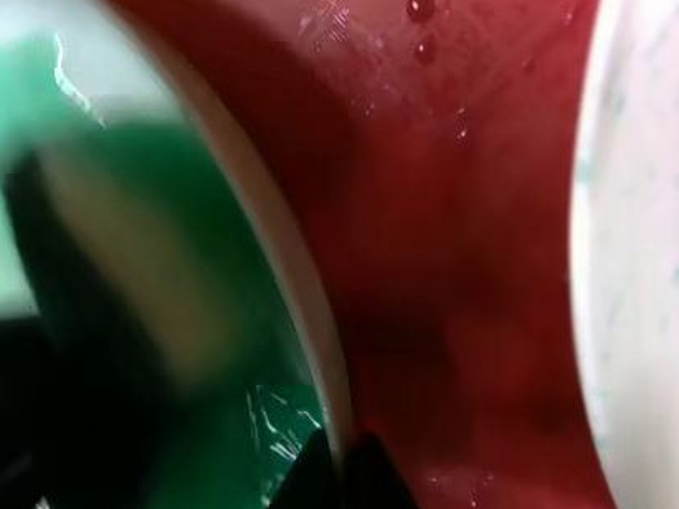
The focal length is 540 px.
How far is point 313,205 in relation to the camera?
0.302ft

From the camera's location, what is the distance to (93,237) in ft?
0.338

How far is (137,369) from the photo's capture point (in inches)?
4.09

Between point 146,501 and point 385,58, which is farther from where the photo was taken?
point 146,501

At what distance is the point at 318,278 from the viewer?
0.325 ft

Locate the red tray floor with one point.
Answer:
(465, 210)

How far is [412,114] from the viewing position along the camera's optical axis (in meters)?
0.079

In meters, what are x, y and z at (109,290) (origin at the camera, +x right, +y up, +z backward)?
(-0.043, -0.007, -0.101)

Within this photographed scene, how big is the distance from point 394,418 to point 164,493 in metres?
0.057

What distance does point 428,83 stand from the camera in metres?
0.077

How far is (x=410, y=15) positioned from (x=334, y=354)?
5.7cm

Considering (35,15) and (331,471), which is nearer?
(331,471)

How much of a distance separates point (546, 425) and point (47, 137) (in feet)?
0.353

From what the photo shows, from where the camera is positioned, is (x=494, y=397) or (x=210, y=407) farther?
(x=210, y=407)

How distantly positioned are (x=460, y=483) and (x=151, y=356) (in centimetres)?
6.2

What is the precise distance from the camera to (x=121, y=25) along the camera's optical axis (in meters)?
0.097

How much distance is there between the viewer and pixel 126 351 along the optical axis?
0.336 feet

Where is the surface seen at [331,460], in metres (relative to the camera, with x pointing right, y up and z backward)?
(-0.001, -0.031, -0.080)
